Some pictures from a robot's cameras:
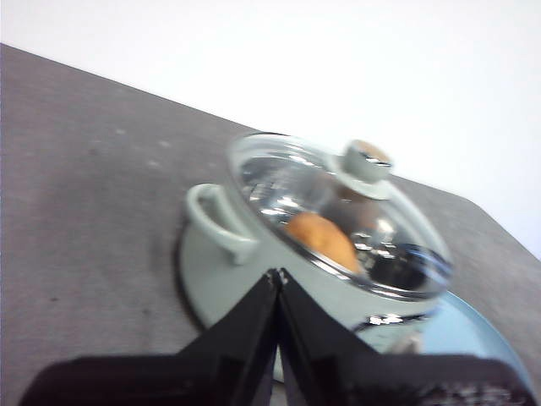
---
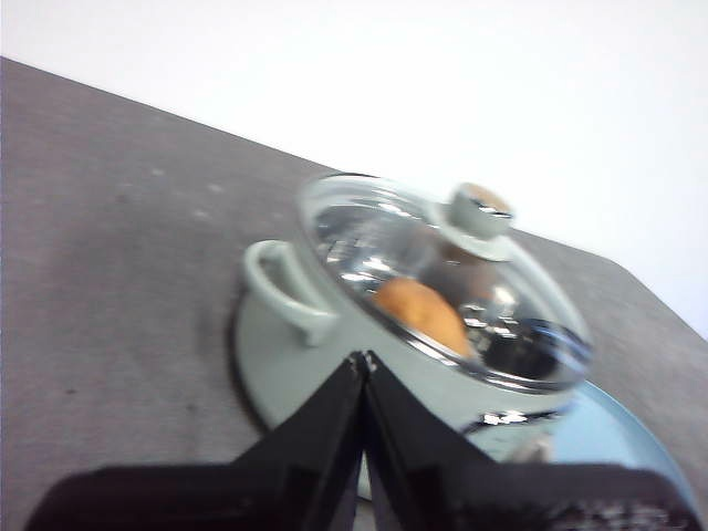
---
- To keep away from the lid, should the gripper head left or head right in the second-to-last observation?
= left
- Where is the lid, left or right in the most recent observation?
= right
